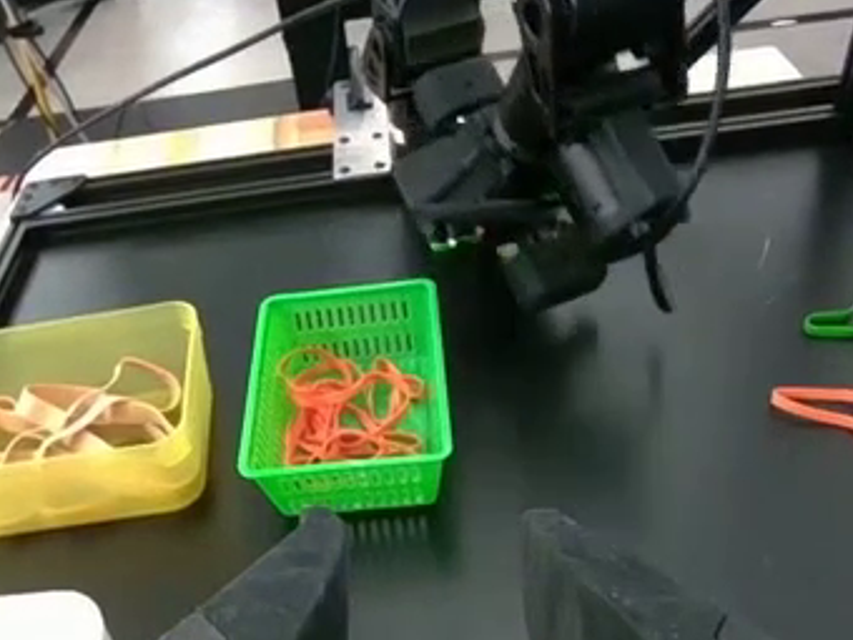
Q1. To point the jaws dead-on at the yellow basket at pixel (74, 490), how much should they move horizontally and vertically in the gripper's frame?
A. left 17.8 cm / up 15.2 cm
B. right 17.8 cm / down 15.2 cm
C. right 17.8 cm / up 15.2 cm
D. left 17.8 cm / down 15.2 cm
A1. D

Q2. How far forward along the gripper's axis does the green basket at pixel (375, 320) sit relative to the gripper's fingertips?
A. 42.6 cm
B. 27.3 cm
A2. A

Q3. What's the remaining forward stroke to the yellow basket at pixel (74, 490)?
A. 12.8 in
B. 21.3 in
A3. A

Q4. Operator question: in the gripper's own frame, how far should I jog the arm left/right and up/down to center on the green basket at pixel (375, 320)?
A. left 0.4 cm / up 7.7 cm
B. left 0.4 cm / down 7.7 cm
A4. B

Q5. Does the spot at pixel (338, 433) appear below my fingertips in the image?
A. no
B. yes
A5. A

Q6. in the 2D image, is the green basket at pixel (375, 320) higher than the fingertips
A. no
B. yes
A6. B

